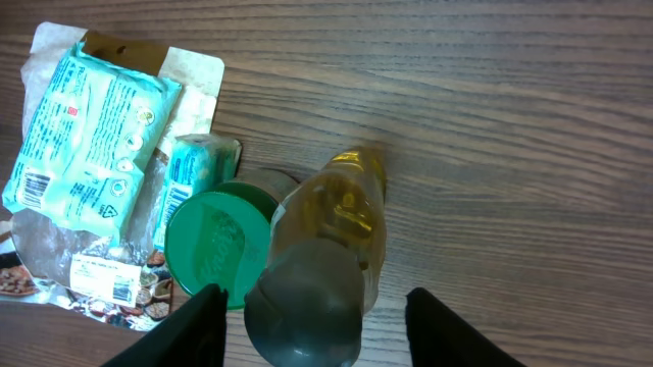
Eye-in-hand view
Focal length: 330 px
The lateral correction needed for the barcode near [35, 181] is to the left.
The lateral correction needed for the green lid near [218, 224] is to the left.
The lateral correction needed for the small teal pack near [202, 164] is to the left.
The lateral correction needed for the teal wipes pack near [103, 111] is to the left.
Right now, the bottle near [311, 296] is 1.7 centimetres from the gripper tips.
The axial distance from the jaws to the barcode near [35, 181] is 12.6 centimetres.
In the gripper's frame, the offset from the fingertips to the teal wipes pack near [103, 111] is 14.8 centimetres to the left, 2.3 centimetres up and 14.7 centimetres forward.
